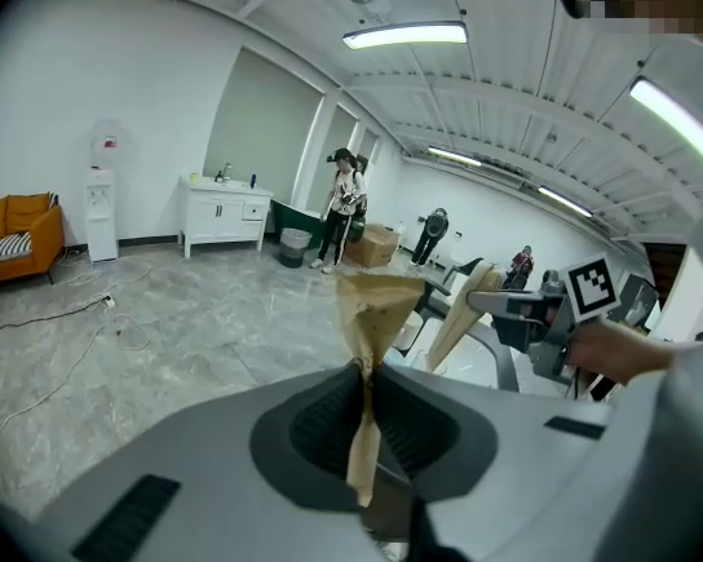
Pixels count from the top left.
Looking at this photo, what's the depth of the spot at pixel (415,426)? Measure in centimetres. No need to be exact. 7
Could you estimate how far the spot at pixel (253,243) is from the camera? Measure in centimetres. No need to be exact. 265
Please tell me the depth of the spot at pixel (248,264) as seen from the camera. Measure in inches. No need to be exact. 84
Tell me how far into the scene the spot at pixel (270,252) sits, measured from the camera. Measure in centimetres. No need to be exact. 258
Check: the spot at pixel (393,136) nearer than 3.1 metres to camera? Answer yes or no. no
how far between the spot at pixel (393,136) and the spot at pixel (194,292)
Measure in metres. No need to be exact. 5.10
